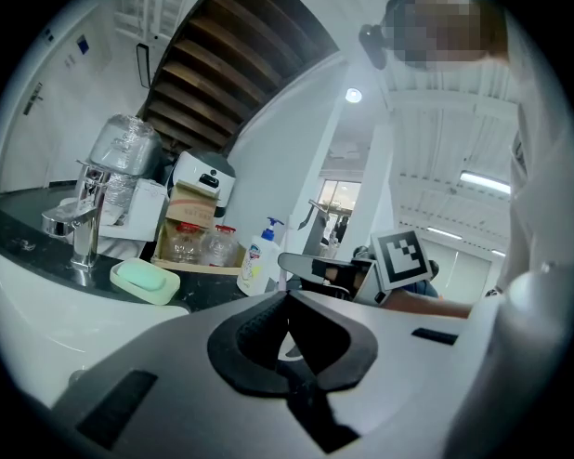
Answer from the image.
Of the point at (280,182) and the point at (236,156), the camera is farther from the point at (236,156).
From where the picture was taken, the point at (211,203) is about 88 cm away.
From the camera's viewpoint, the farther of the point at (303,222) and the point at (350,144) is the point at (350,144).
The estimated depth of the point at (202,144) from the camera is 156 cm.
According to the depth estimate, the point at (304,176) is 79 cm from the camera.
